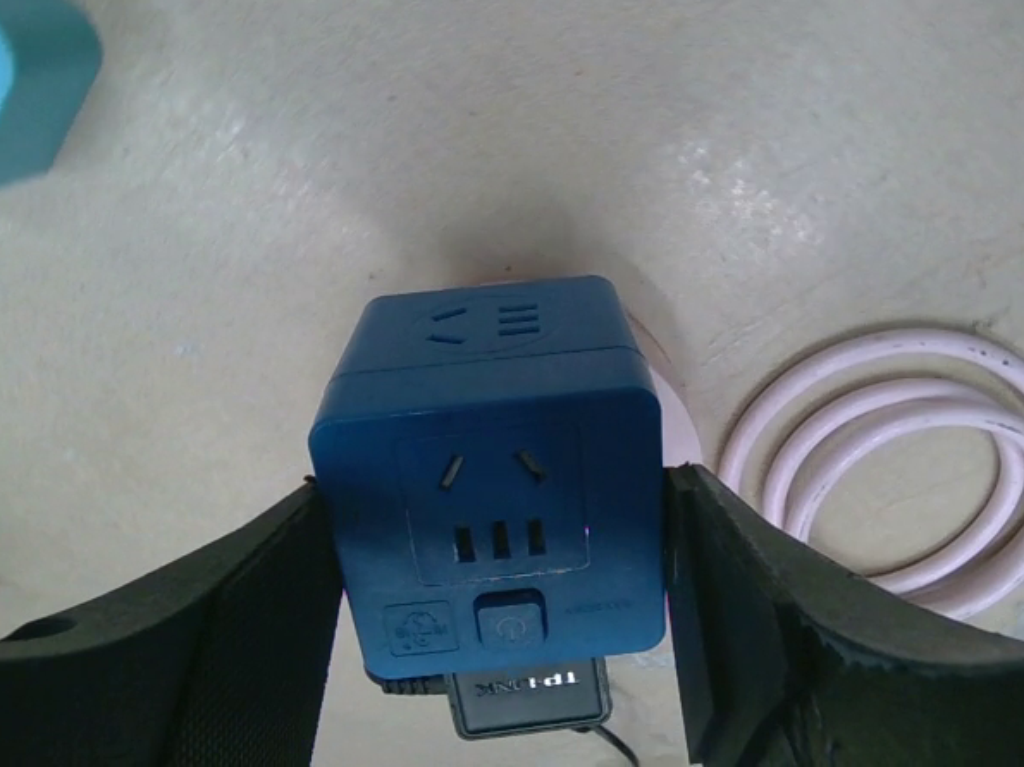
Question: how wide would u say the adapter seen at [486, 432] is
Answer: approx. 5.7 centimetres

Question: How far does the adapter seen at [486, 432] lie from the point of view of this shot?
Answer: approx. 12.1 centimetres

